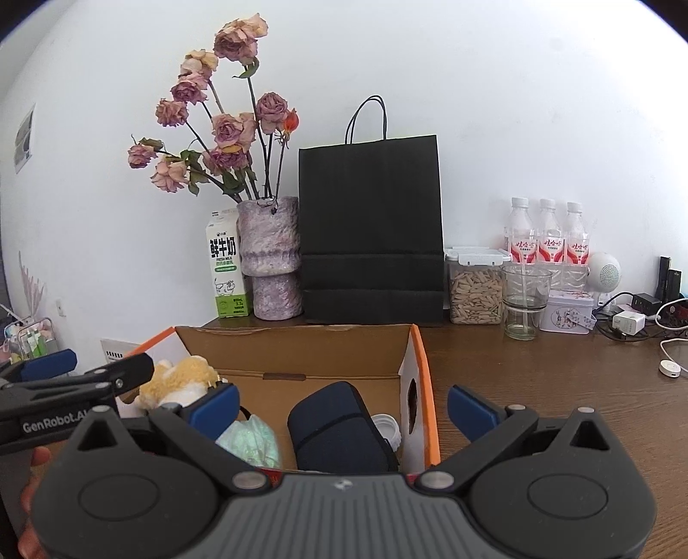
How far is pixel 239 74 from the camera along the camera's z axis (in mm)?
586

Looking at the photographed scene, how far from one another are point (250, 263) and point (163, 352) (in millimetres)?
277

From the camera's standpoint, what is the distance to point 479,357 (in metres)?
0.421

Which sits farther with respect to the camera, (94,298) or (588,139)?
(94,298)

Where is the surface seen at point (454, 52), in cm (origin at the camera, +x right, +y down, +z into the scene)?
(22.5, -52.8, 46.6)

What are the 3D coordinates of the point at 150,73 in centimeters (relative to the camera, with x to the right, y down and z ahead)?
(-58.9, -71.9, 63.1)

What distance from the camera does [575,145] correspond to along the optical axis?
461 millimetres

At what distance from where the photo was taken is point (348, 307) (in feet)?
1.897

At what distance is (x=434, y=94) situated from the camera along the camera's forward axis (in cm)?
51.2

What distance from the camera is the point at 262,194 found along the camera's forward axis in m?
0.570

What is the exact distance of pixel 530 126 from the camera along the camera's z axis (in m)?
0.479

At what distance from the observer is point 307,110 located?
58.4cm

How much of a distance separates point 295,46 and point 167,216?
1.828ft

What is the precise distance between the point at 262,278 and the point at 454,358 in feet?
1.279

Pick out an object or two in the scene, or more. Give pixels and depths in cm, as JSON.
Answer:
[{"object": "green packet", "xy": [252, 441], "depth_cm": 21.0}]

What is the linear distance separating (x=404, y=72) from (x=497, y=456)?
2.256 ft

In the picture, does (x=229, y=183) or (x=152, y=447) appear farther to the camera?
(x=229, y=183)

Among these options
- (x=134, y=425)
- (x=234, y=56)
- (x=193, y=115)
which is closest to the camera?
(x=134, y=425)
